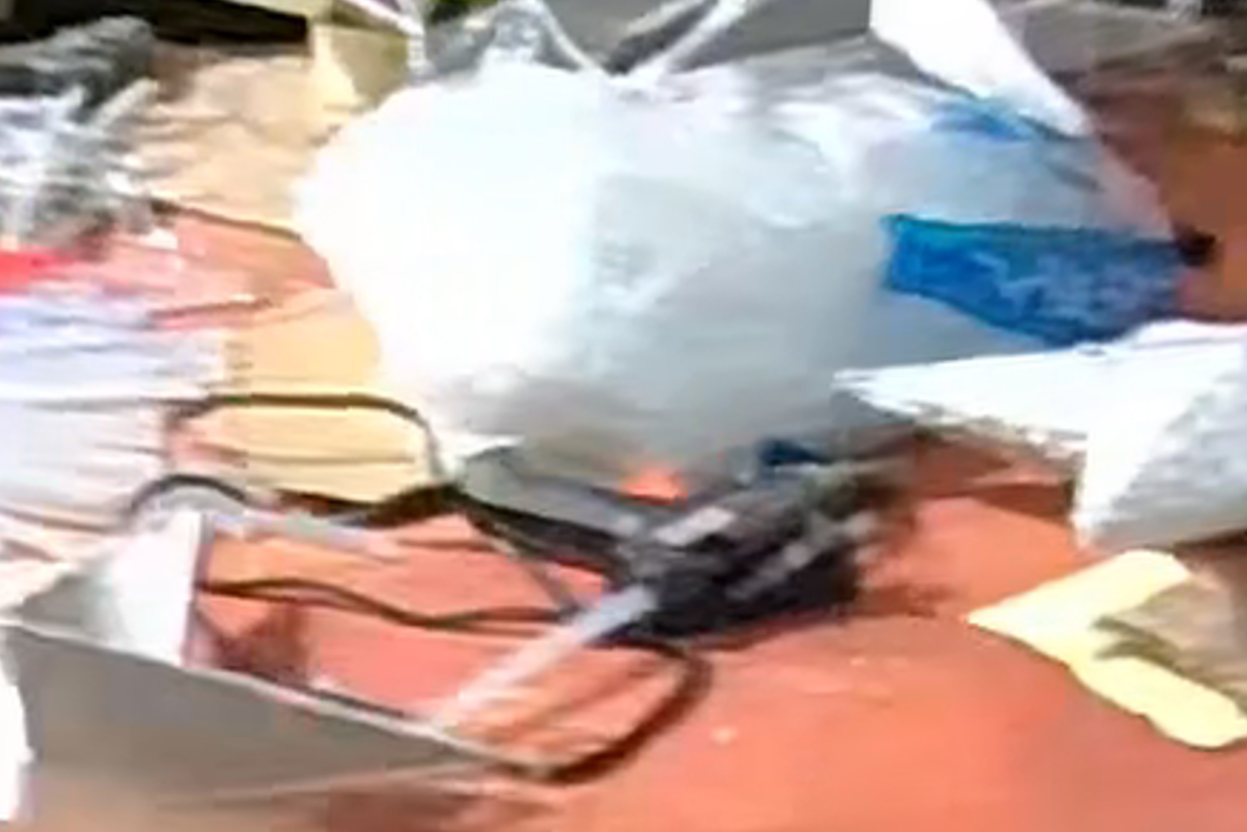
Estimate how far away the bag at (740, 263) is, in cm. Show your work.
Endpoints: (325, 269), (1172, 241)
Physical size ≈ 33.5 cm
Apparent size = √((1172 − 325)² + (269 − 241)²) = 847 px
Focal length ≈ 2210 px
Depth = focal length × physical size / apparent size = 2210 × 33.5 / 847 = 87.4 cm
